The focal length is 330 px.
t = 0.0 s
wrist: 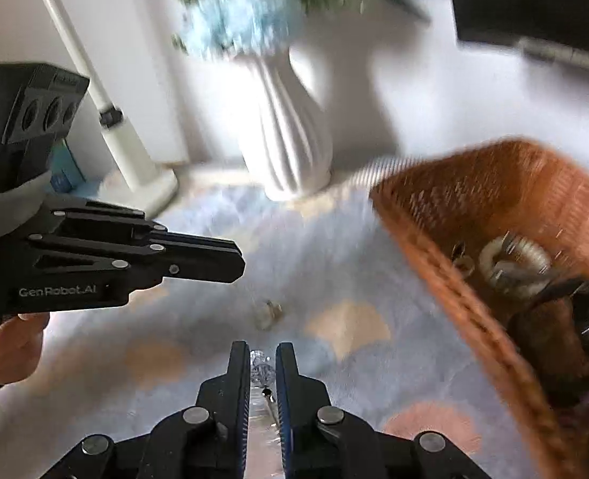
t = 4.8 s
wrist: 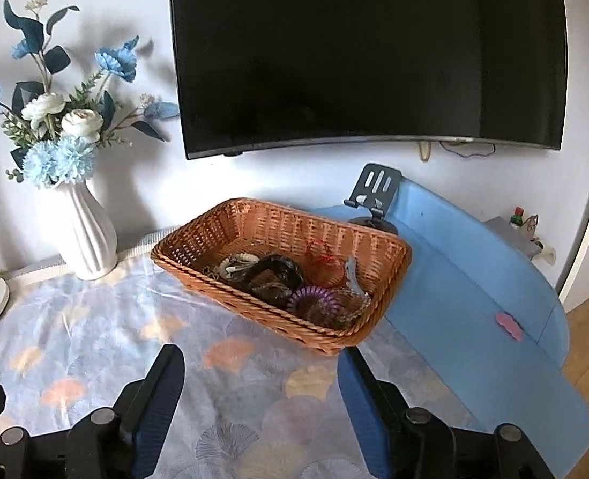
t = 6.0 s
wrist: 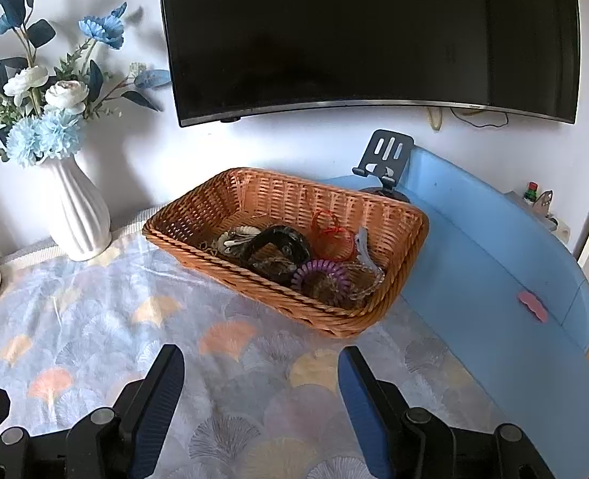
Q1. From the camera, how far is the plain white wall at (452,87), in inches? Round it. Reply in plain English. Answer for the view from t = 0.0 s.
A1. The distance from the camera to the plain white wall at (452,87) comes out to 12 in.

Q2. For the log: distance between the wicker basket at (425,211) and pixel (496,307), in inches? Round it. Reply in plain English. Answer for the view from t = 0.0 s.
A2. The direct distance between the wicker basket at (425,211) and pixel (496,307) works out to 4 in.

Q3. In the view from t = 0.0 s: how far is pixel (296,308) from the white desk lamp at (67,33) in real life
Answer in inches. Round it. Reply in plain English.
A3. Measured in 3D, the distance from the white desk lamp at (67,33) to pixel (296,308) is 17 in.

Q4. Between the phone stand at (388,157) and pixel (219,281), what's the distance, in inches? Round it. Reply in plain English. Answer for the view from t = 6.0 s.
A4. Going straight from the phone stand at (388,157) to pixel (219,281) covers 12 in.

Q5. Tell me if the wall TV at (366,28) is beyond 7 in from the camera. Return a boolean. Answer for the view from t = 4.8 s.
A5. True

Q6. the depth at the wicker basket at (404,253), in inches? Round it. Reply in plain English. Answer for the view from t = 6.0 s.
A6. Along the camera's viewing axis, the wicker basket at (404,253) is 12 in out.

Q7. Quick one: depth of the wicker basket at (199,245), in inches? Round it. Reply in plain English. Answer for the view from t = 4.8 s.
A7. The wicker basket at (199,245) has a depth from the camera of 18 in.

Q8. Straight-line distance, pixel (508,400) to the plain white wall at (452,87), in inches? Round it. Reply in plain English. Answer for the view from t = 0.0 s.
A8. Between pixel (508,400) and the plain white wall at (452,87), the distance is 12 in.

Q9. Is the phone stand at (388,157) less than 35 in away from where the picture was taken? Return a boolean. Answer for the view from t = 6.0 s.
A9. True

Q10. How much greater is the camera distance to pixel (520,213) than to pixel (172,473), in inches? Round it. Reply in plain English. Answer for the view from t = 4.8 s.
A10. Subtracting the depth of pixel (172,473) from that of pixel (520,213) gives 26 in.

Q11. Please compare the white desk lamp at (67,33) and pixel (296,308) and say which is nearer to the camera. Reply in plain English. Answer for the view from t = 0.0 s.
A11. Of the white desk lamp at (67,33) and pixel (296,308), the lower depth value goes to pixel (296,308).

